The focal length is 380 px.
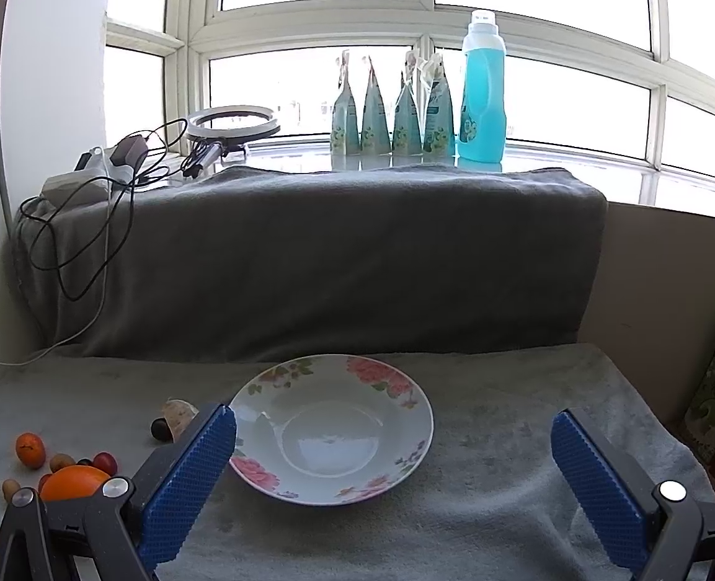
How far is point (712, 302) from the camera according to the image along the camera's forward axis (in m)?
0.429

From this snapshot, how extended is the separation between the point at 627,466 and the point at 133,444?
390mm

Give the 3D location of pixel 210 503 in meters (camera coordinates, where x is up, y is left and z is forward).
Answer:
(-0.169, 0.122, 0.257)

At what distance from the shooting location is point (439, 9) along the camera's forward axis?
90.1 centimetres

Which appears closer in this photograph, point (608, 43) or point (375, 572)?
point (375, 572)

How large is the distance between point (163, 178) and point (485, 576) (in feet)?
1.852

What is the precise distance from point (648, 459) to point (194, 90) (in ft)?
4.291

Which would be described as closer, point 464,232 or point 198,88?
point 464,232

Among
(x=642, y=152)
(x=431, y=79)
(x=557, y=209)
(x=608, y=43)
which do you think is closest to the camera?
(x=557, y=209)

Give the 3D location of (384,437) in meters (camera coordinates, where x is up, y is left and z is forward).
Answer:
(-0.128, -0.022, 0.315)

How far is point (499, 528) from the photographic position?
219 millimetres

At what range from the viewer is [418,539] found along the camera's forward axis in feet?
0.738

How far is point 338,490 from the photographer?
0.251 metres

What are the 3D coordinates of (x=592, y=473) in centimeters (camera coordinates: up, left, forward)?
(-4.5, -5.7, 7.3)

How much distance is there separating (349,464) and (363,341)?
7.04 inches

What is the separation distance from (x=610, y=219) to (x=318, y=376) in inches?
15.43

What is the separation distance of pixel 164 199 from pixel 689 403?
94.3 centimetres

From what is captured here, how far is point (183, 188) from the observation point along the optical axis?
41.7 centimetres

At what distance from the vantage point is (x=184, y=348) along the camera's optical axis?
458mm

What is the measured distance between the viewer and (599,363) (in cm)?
37.7

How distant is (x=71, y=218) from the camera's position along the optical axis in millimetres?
394

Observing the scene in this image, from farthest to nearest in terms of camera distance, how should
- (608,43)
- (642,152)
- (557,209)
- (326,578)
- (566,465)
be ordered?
(642,152), (608,43), (557,209), (326,578), (566,465)

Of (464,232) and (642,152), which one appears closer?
(464,232)
